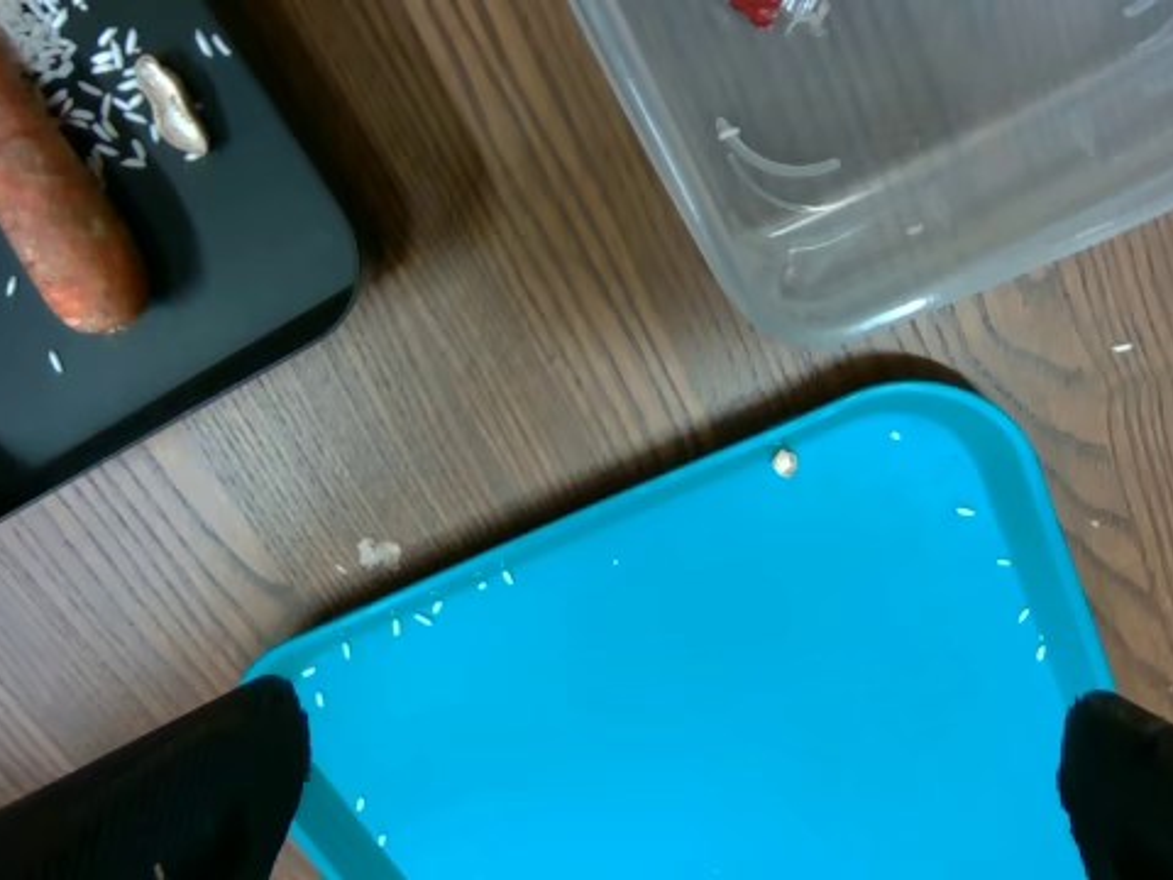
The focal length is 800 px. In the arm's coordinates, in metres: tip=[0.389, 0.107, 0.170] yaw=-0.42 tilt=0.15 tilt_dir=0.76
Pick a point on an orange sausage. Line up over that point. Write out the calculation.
Orange sausage: pixel (40, 191)
Where the gripper would land: (657, 377)
Gap right in the picture ≈ -0.168 m
Gap up in the picture ≈ 0.058 m
Picture right, in the arm's axes = (cos(yaw), sin(yaw)) = (cos(-0.42), sin(-0.42)) = (0.913, -0.408)
Picture up, in the arm's axes = (-sin(yaw), cos(yaw)) = (0.408, 0.913)
Move = gap right · picture right + gap up · picture up = -0.168 · (0.913, -0.408) + 0.058 · (0.408, 0.913) = (-0.130, 0.121) m
New position = tip + move = (0.389, 0.107) + (-0.130, 0.121) = (0.259, 0.228) m
Distance to move = √((-0.130)² + 0.121²) = 0.178 m
Lined up before the move (within 0.02 m)? 0.178 ≥ 0.02, so no
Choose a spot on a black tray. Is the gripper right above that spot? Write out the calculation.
Black tray: pixel (235, 221)
Where the gripper would land: (657, 377)
Gap right in the picture ≈ -0.129 m
Gap up in the picture ≈ 0.050 m
Picture right, in the arm's axes = (cos(yaw), sin(yaw)) = (cos(-0.42), sin(-0.42)) = (0.913, -0.408)
Picture up, in the arm's axes = (-sin(yaw), cos(yaw)) = (0.408, 0.913)
Move = gap right · picture right + gap up · picture up = -0.129 · (0.913, -0.408) + 0.050 · (0.408, 0.913) = (-0.097, 0.098) m
New position = tip + move = (0.389, 0.107) + (-0.097, 0.098) = (0.292, 0.205) m
Distance to move = √((-0.097)² + 0.098²) = 0.138 m
Lined up (within 0.02 m)? 0.138 ≥ 0.02, so no
